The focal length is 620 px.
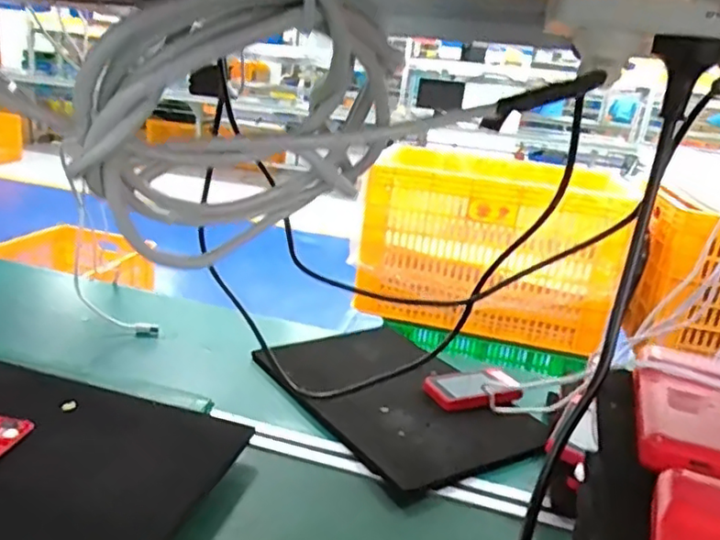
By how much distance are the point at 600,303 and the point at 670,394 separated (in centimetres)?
129.3

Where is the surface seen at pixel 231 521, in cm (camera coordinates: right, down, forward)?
(-11.9, 23.2, 56.3)

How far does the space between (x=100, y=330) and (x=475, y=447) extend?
58.6cm

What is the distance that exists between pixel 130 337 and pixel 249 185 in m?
0.684

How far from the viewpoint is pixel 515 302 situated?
1604 millimetres

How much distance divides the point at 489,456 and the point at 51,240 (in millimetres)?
2147

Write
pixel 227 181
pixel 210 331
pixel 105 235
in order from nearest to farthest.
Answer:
pixel 227 181 < pixel 210 331 < pixel 105 235

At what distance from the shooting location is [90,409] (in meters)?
0.667

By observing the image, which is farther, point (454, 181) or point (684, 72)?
point (454, 181)

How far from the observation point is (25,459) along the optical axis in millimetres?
573

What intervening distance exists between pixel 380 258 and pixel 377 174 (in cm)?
24.0

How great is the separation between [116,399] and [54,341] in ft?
1.032

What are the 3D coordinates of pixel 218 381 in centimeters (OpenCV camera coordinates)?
(-20.8, 16.4, 89.5)

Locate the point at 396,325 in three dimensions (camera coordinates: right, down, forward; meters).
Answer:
(0.100, 0.154, 1.703)

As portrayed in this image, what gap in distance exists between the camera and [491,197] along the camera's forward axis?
5.176 feet

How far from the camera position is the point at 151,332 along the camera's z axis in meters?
0.924

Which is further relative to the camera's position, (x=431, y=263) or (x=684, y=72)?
(x=431, y=263)

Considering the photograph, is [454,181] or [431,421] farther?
[454,181]

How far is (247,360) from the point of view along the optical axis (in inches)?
35.52

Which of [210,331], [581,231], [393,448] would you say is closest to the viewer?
[393,448]

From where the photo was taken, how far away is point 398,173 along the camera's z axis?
5.101 ft

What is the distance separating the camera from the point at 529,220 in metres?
1.584

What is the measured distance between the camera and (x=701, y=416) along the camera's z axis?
1.038 ft
